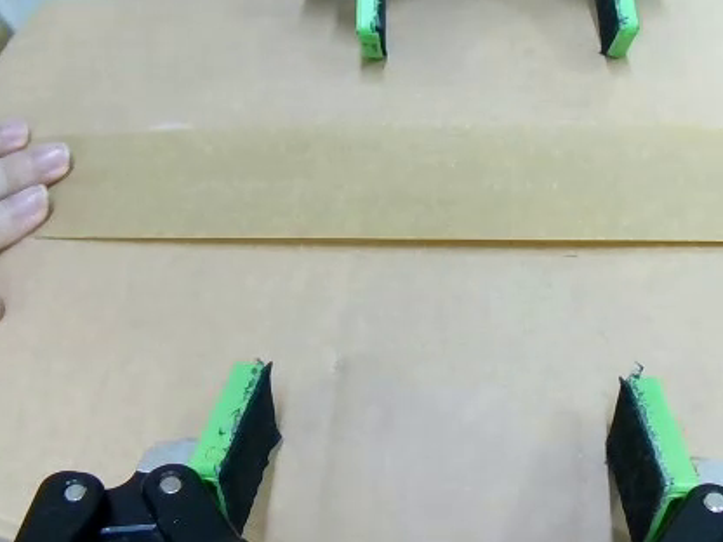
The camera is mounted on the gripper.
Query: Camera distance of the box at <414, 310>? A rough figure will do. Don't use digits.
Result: one hundred sixty-seven millimetres
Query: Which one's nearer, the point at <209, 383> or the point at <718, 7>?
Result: the point at <209, 383>
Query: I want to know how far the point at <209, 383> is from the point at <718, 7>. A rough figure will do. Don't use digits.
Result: two hundred forty-six millimetres
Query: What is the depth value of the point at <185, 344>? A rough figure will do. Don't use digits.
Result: one hundred sixty-nine millimetres
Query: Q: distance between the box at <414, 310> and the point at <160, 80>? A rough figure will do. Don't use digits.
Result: one hundred forty-one millimetres
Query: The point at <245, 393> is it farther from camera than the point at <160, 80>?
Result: no
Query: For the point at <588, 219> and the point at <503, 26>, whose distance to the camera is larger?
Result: the point at <503, 26>
